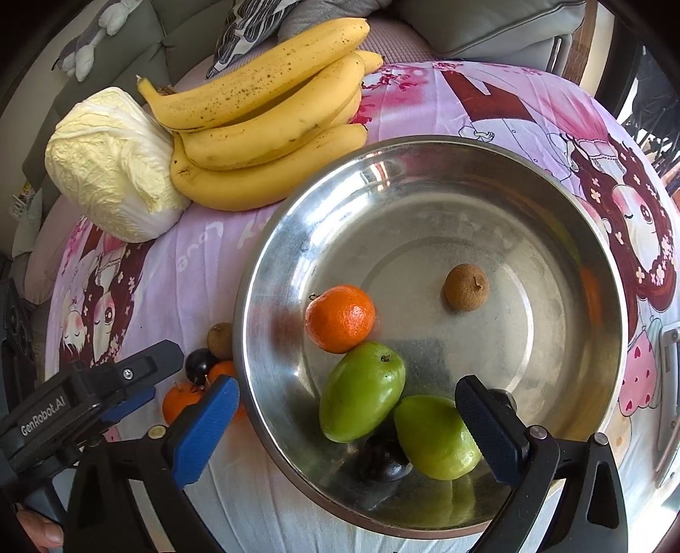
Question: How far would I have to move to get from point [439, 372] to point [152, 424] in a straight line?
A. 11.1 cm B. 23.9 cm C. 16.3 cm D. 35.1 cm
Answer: B. 23.9 cm

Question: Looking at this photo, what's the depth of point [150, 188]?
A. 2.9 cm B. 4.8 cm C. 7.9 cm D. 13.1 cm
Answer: D. 13.1 cm

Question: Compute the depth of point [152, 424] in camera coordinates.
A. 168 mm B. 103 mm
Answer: A. 168 mm

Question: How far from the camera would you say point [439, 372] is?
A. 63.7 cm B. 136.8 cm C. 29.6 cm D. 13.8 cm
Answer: D. 13.8 cm

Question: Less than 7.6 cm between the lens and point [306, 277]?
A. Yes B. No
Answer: B. No

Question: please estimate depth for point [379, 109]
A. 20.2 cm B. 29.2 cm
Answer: A. 20.2 cm

